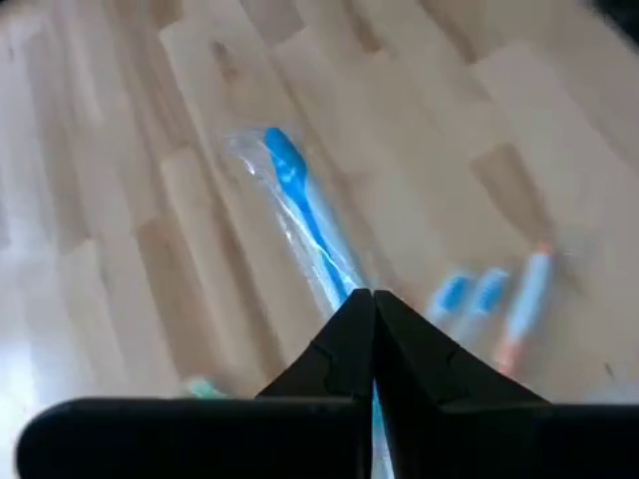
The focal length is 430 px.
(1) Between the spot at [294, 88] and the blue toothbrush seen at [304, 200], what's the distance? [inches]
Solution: Best guess: 4.1 inches.
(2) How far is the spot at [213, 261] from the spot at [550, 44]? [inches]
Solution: 12.0 inches or so.
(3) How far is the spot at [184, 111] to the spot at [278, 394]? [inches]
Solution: Best guess: 15.4 inches.
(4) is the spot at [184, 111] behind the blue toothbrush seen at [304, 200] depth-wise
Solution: yes
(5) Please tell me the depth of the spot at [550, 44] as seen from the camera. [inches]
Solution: That's 12.2 inches.
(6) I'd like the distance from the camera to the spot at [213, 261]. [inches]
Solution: 13.9 inches or so.
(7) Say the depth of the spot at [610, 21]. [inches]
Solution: Around 11.7 inches.
